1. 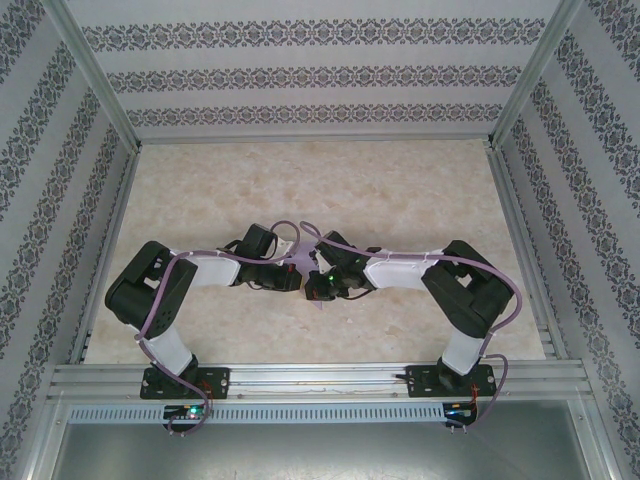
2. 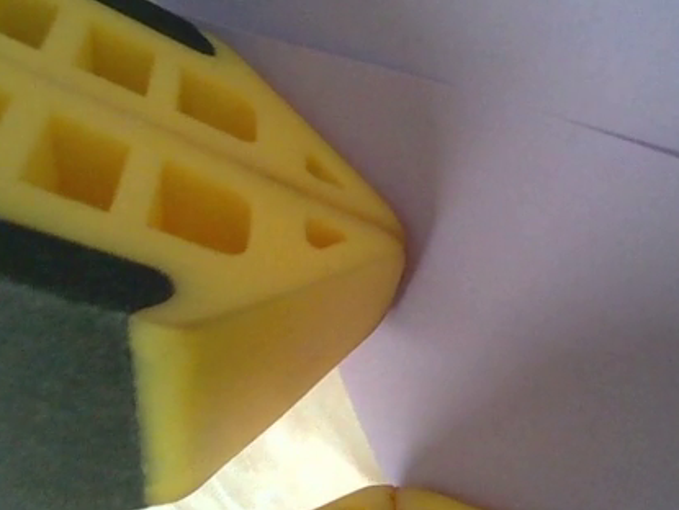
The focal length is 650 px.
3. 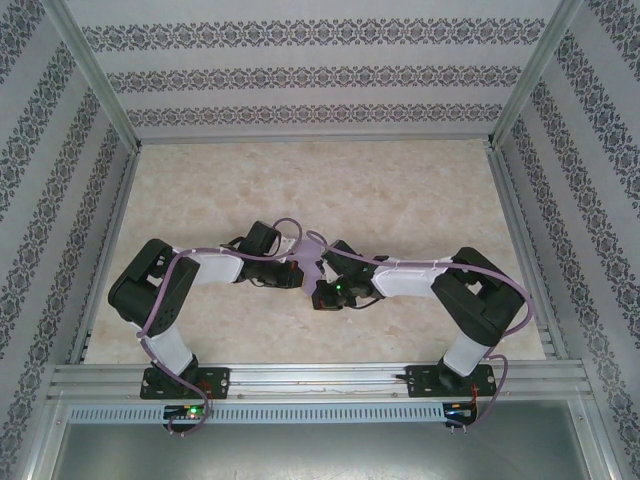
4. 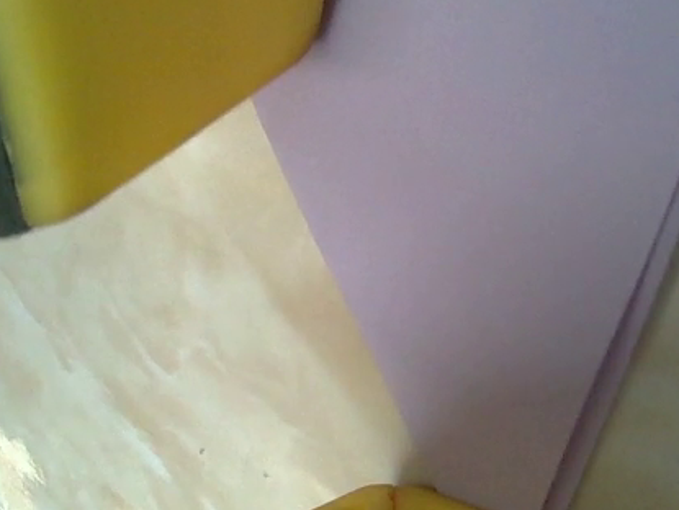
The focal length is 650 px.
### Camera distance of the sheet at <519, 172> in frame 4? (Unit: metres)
From the lens, the sheet at <519, 172> in frame 4 is about 0.068 m away.

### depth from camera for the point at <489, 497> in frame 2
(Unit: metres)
The point at <489, 497> in frame 2 sits 0.088 m from the camera.

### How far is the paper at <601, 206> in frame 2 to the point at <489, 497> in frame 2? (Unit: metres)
The distance from the paper at <601, 206> in frame 2 to the point at <489, 497> in frame 2 is 0.044 m.

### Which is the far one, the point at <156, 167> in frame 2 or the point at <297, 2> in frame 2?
Measured from the camera, the farther of the point at <156, 167> in frame 2 and the point at <297, 2> in frame 2 is the point at <297, 2> in frame 2.

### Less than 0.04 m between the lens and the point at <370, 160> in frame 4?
no

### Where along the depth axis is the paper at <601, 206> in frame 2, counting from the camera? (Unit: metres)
The distance from the camera to the paper at <601, 206> in frame 2 is 0.070 m.

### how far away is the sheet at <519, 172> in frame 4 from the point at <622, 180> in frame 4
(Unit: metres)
As the crow flies, the point at <622, 180> in frame 4 to the sheet at <519, 172> in frame 4 is 0.011 m.

